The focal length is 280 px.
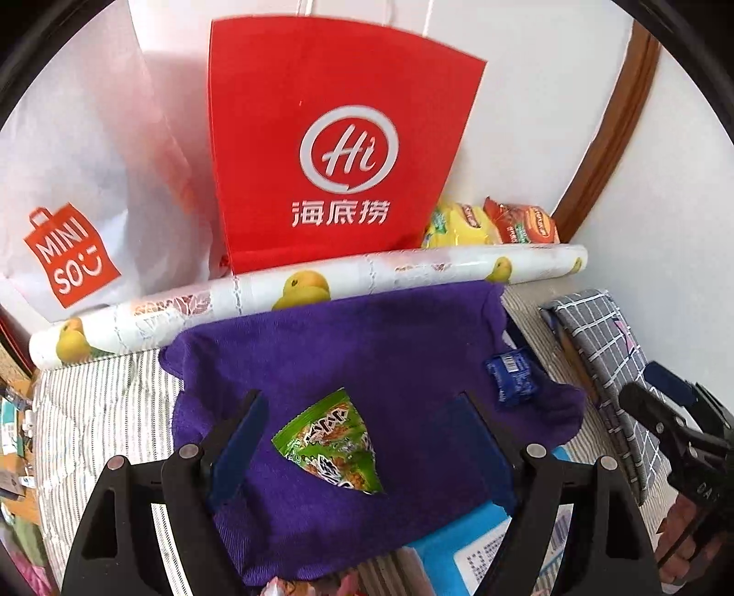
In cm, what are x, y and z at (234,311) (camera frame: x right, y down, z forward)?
(-10.8, -0.6, 22.3)

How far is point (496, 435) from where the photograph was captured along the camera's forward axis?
0.252 feet

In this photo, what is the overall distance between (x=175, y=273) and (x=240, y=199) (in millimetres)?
95

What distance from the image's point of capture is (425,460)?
0.211 meters

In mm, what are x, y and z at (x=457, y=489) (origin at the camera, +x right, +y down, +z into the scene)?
(79, 141, 193)

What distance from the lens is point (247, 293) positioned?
0.223 meters

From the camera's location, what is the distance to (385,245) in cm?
30.8

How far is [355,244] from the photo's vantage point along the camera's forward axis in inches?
11.53

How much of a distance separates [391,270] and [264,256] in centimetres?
12.8

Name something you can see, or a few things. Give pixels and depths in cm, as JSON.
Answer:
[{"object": "blue snack packet", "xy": [513, 374], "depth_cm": 26.0}, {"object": "purple cloth", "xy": [367, 349], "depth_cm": 27.0}, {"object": "fruit-patterned roll", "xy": [303, 289], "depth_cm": 23.8}, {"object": "green snack packet", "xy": [333, 447], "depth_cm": 17.8}, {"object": "red paper bag", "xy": [330, 138], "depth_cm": 18.9}]

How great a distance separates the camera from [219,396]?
0.662 ft

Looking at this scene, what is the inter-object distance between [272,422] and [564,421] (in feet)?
0.917

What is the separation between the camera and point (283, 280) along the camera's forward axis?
0.763ft

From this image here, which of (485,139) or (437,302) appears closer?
(437,302)

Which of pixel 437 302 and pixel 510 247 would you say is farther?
pixel 510 247

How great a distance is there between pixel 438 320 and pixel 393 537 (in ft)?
0.723

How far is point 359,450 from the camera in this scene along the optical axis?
0.585 ft

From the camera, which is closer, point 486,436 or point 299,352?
point 486,436
